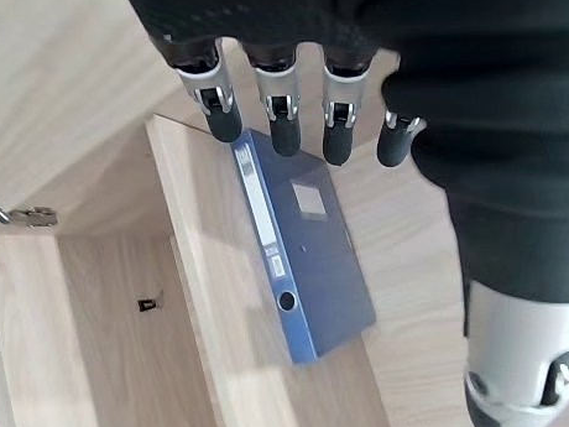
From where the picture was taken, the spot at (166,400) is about 0.69 m away.
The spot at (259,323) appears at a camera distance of 0.41 m.
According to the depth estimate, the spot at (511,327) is 0.07 m from the camera.
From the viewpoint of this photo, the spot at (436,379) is 0.57 m away.
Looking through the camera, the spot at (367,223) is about 0.64 m away.
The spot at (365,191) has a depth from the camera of 0.64 m.
